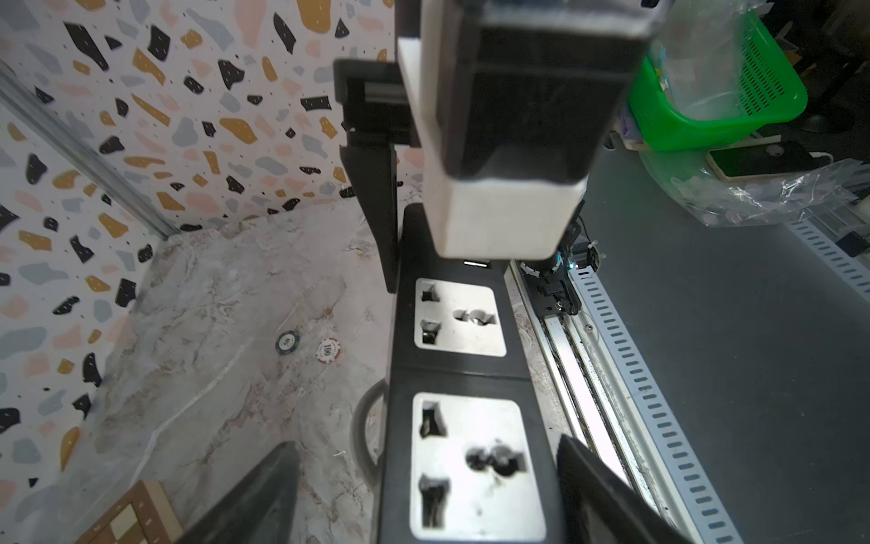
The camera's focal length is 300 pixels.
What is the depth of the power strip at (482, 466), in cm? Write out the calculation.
Actual span: about 3.1 cm
Opposite edges: (411, 465), (532, 468)
Span in pixels = sqrt((532 - 411)^2 + (468 - 465)^2) = 121 px
Distance = focal length * actual span / span in pixels = 300 * 3.1 / 121 = 7.7 cm
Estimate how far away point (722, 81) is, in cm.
63.9
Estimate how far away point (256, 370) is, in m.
0.496
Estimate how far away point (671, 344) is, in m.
0.437
